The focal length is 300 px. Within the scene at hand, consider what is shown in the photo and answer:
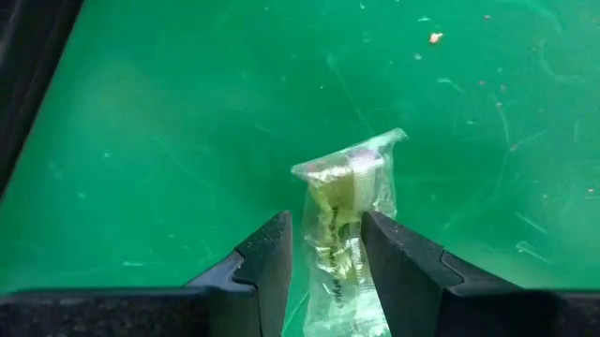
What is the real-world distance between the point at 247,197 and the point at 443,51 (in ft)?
0.275

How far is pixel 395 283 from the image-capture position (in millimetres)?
80

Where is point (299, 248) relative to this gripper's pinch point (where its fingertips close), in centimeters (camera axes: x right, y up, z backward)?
(-1.1, -1.0, -0.7)

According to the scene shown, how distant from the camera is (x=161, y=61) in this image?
108 millimetres

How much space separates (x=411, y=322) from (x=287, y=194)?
0.059m

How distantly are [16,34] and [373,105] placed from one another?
0.123 metres

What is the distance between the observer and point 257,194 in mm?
115

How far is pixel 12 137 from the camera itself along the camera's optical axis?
0.397 feet

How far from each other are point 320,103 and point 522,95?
65mm

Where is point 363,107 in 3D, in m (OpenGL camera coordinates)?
(0.021, 0.022, -0.103)

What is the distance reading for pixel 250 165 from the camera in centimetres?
11.2

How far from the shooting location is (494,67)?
3.73 inches

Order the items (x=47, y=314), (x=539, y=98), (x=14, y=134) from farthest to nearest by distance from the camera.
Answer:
(x=14, y=134), (x=539, y=98), (x=47, y=314)

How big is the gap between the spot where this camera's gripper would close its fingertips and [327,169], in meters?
0.020

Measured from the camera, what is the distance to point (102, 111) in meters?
0.116

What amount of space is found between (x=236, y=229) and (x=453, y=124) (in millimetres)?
87

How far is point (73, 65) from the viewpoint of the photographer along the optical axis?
0.372 feet

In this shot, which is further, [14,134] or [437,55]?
[14,134]

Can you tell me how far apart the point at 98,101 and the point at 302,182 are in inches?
3.30

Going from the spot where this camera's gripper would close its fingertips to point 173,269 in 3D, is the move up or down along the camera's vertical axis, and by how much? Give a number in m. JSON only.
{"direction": "down", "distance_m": 0.022}

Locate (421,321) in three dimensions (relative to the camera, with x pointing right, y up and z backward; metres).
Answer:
(0.026, -0.033, -0.067)

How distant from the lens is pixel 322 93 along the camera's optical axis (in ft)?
0.340

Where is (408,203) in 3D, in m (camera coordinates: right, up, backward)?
(0.038, -0.011, -0.108)

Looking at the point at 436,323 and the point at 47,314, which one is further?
the point at 436,323

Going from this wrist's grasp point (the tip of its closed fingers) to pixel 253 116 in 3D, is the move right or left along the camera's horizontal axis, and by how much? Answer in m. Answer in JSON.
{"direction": "left", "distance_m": 0.028}

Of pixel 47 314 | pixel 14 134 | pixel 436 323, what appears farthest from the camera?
pixel 14 134

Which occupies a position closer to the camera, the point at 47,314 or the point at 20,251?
the point at 47,314
